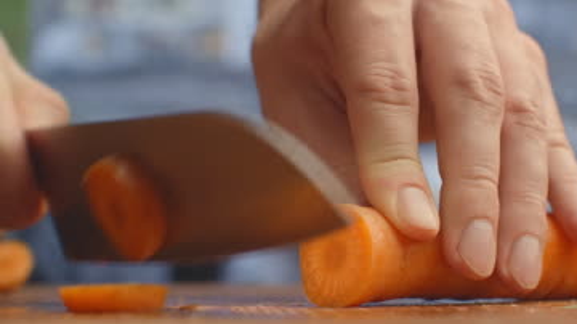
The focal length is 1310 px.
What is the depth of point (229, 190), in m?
0.354
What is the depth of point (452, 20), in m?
0.400
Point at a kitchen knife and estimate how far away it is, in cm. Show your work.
Location: (194, 180)
Endpoints: (34, 167), (351, 196)
Size in pixels = sqrt((351 - 34)^2 + (196 - 167)^2) = 318 px
Physical size ≈ 8.7 cm
Distance = focal length * physical size / size in pixels = 1310 * 8.7 / 318 = 35.8 cm
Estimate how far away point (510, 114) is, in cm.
40.5
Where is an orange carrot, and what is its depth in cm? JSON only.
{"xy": [563, 276], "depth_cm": 41.4}
